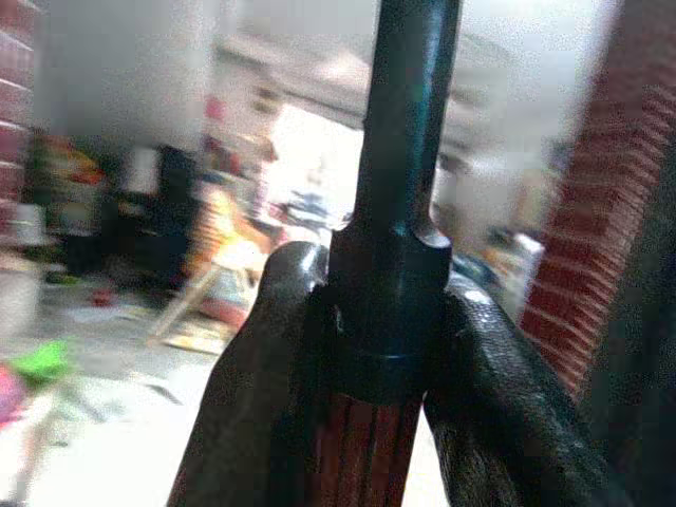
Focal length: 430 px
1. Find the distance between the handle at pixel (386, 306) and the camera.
0.071 m
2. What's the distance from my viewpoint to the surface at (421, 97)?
0.065 m
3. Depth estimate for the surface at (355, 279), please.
0.072 m
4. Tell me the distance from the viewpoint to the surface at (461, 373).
0.067 m
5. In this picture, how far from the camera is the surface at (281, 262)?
0.081 m
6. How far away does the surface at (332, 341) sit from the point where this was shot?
0.078 m
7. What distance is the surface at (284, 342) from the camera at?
0.064 m
